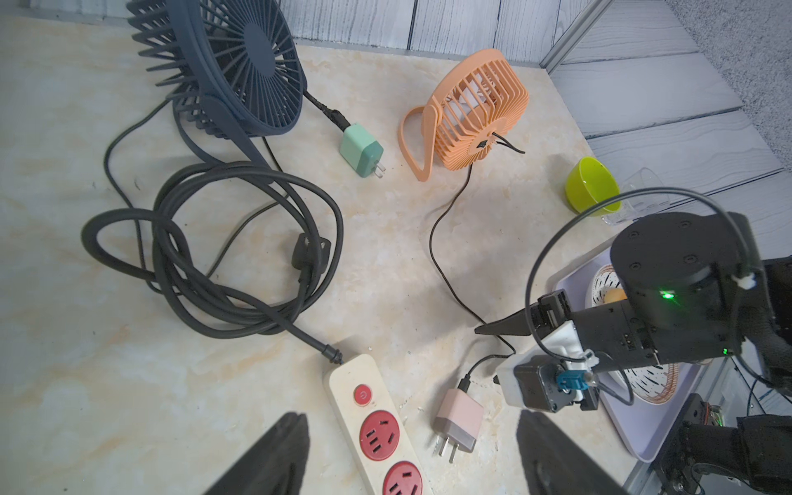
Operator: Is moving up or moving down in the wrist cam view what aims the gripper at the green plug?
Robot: up
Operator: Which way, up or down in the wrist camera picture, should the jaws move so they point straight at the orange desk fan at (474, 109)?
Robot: up
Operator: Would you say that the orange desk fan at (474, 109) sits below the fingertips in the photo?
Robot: no
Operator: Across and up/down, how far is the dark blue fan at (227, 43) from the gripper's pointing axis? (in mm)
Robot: left 140; up 132
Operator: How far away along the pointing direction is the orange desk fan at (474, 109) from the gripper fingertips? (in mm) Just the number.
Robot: 300
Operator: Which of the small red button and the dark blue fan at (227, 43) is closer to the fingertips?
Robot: small red button
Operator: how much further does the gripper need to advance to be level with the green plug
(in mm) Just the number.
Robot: 278
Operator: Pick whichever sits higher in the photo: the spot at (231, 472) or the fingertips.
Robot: the fingertips
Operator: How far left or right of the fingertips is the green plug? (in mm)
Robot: left 49
